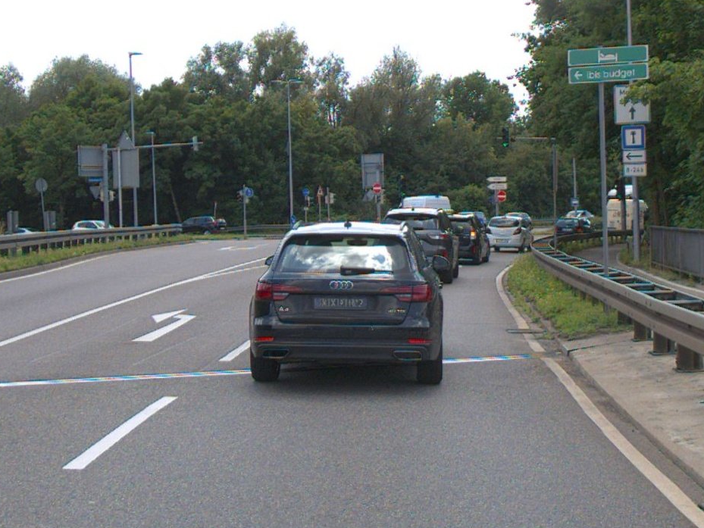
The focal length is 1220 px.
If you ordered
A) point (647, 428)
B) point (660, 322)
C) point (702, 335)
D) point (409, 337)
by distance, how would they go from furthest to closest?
point (660, 322)
point (409, 337)
point (702, 335)
point (647, 428)

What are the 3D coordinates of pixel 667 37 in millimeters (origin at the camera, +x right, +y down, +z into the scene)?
(7724, -5296, 29877)

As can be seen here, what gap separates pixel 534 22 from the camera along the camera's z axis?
4788 centimetres

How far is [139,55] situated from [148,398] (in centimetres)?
4772

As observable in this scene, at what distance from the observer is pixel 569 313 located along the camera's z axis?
56.6ft

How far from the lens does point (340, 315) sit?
10380mm

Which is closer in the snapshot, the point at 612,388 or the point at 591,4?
the point at 612,388

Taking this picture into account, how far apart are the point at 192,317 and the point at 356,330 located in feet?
27.7

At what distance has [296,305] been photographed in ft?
33.9

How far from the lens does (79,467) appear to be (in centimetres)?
756

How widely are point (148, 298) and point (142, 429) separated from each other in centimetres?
1379

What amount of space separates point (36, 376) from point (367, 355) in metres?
3.49

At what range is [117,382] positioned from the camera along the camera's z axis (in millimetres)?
11349

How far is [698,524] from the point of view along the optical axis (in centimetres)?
616

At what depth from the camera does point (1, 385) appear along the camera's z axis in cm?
1105

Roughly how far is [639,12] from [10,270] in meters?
20.2

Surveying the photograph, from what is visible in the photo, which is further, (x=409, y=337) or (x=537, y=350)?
(x=537, y=350)

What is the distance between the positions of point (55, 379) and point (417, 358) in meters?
3.53

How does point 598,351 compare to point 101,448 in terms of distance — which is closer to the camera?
point 101,448

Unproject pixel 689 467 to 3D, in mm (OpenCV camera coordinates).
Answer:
(2066, 1188, 7567)

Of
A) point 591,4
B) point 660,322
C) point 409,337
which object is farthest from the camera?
point 591,4

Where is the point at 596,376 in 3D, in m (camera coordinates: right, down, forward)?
(2.30, 1.00, 11.61)

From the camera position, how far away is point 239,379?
37.1ft
